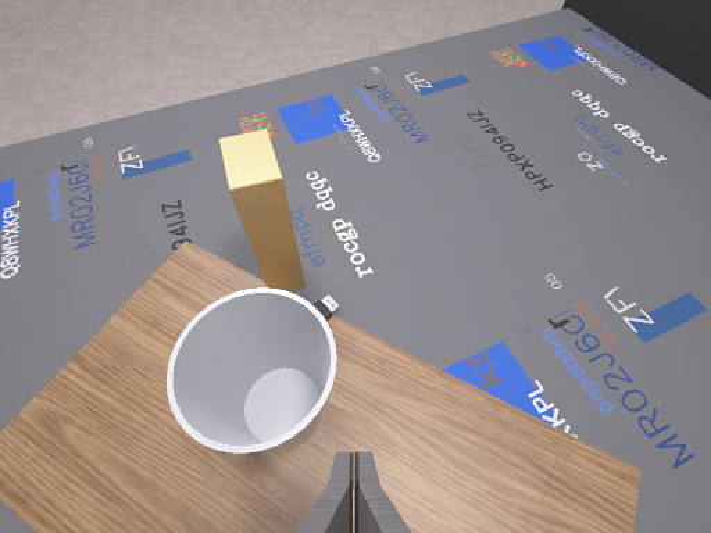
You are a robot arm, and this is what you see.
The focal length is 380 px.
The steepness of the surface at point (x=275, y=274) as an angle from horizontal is 90 degrees.
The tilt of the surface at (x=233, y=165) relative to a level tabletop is 0 degrees.
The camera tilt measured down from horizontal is 58 degrees.
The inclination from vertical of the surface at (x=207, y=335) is 8 degrees.
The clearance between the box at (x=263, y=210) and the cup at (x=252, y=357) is 5 centimeters.
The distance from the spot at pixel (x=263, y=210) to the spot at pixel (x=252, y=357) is 10 centimeters.
